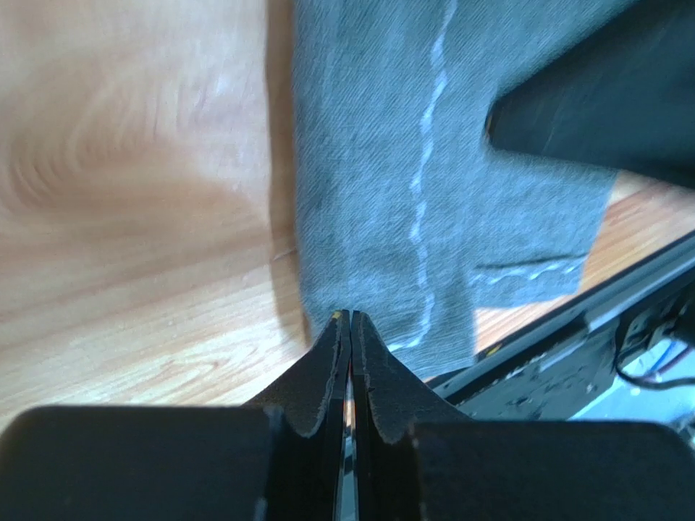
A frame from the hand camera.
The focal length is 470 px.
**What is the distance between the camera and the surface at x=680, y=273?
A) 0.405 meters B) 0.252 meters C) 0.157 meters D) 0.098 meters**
A

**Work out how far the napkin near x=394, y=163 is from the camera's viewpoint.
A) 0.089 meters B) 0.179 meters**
B

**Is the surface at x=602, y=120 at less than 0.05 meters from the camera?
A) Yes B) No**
B

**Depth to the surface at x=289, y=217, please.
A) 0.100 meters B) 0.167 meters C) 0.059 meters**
B

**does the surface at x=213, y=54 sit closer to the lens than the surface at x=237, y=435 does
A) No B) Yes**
A

